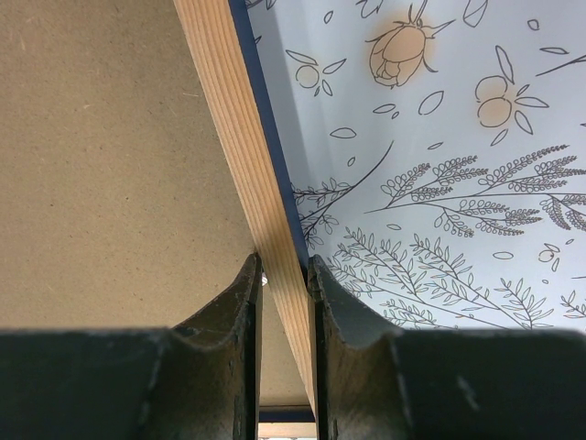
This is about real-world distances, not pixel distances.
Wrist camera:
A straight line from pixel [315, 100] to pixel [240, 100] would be 26 millimeters long.
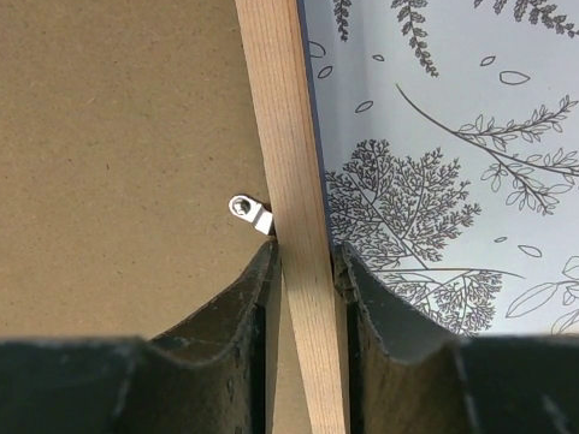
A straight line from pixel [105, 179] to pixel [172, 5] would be 59 millimeters long.
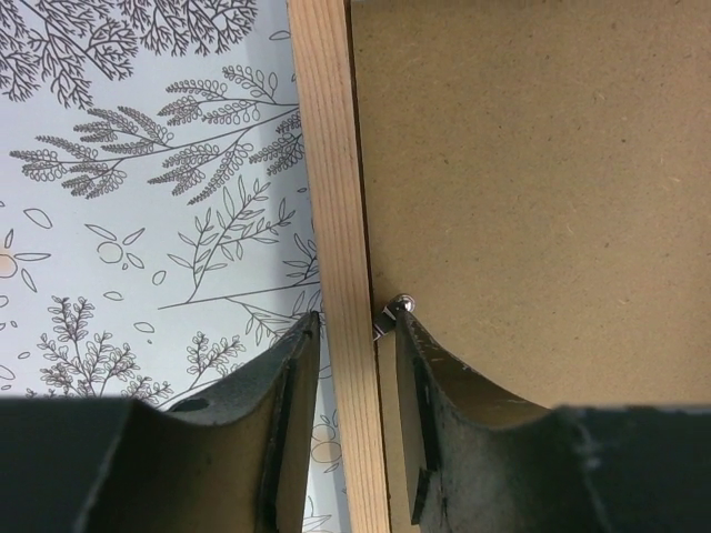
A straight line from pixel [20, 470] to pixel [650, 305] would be 184 millimeters long.
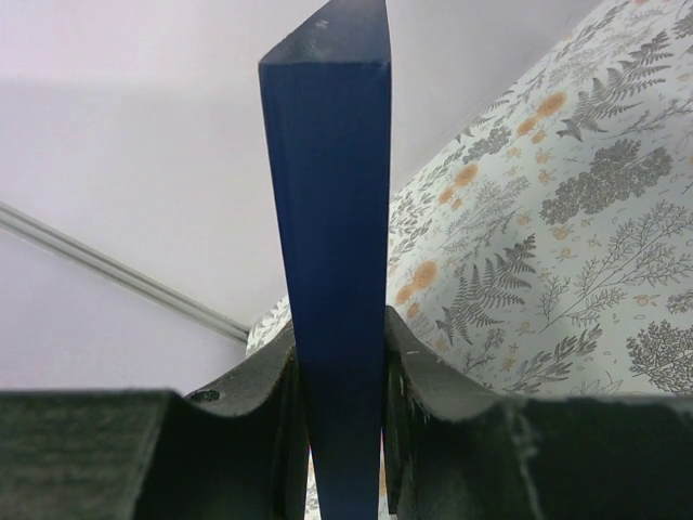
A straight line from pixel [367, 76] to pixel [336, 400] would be 75 millimeters long.
